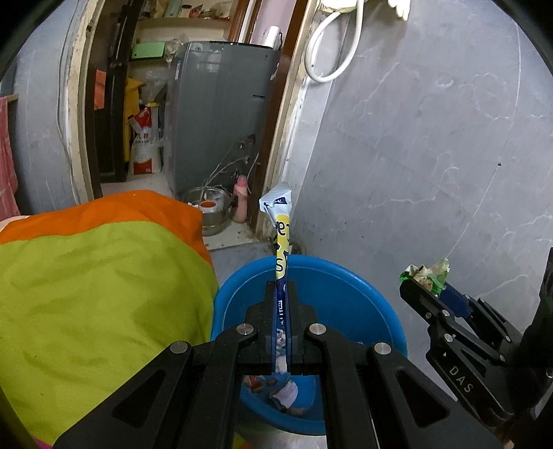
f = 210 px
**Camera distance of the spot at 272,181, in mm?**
830 mm.

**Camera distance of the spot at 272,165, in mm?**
791 mm.

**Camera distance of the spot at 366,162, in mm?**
578 mm.

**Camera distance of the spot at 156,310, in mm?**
124 mm.

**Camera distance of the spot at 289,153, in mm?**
754 mm.

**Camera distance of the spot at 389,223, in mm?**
547 mm.

